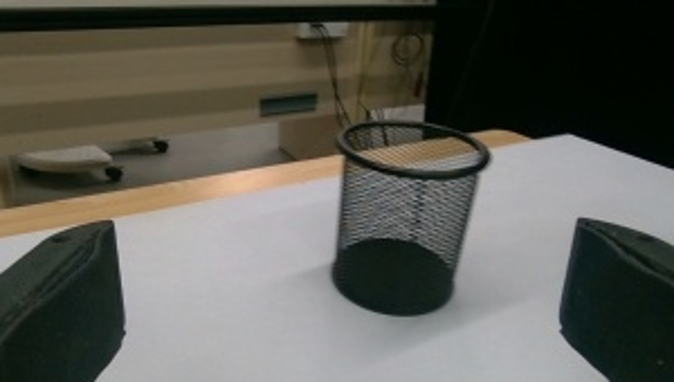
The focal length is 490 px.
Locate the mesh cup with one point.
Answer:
(407, 230)

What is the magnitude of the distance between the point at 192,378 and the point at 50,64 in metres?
1.234

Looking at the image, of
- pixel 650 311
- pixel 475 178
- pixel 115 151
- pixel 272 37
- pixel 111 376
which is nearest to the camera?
pixel 650 311

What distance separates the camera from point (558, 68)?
1229mm

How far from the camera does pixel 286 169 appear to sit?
551mm

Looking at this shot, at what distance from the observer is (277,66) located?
153.8cm

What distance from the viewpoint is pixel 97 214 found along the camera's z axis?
0.423 meters

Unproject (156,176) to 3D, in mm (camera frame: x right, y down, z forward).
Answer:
(-732, -59, 1913)

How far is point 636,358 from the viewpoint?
8.2 cm

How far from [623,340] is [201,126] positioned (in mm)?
1515

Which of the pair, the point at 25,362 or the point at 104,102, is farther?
the point at 104,102

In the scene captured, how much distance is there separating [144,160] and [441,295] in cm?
196.3

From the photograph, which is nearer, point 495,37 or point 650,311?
point 650,311

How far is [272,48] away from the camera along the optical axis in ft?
4.924

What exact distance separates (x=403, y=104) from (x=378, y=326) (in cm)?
162.5

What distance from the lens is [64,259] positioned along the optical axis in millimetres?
72

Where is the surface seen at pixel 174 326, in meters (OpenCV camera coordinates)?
(-0.095, 0.079, 0.273)

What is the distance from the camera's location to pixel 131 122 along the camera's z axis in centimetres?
138.0
